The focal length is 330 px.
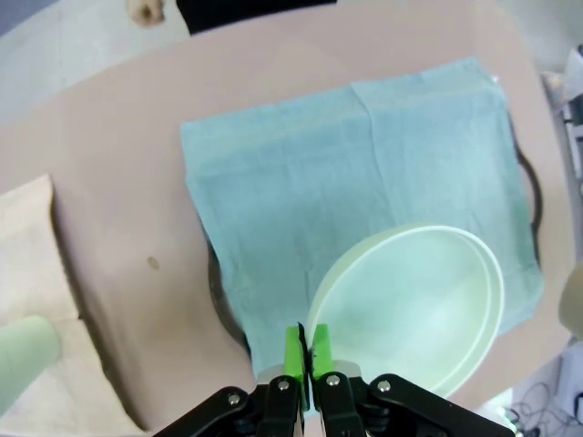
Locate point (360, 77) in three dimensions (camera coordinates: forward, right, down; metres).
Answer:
(0.367, 0.090, -0.179)

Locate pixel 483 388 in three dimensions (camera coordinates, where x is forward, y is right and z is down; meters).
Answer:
(0.433, 0.327, 0.270)

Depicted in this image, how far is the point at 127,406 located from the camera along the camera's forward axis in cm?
34.0

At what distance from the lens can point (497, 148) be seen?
15.46 inches

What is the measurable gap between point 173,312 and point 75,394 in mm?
177

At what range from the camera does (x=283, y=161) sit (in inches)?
13.72

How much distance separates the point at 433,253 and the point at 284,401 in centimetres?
11.1

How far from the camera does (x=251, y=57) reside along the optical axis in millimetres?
341

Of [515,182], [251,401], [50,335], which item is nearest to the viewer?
[251,401]

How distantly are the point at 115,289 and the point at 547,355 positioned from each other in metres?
0.745

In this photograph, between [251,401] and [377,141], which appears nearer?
[251,401]

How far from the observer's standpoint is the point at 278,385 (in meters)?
0.100

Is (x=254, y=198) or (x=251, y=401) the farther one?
(x=254, y=198)

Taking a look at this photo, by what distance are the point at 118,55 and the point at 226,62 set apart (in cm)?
94.8

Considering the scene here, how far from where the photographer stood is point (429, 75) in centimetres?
38.5

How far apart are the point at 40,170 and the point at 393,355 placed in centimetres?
39.1

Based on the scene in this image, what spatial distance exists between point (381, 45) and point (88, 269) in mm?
446

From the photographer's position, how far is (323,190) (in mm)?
358

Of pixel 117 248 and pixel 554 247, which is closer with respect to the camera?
pixel 117 248

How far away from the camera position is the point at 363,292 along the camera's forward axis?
166 millimetres

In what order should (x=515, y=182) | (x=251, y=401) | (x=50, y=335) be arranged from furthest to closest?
(x=515, y=182) > (x=50, y=335) > (x=251, y=401)

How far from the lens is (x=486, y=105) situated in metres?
0.389

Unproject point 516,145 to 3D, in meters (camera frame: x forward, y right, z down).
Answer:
(0.407, 0.351, -0.122)
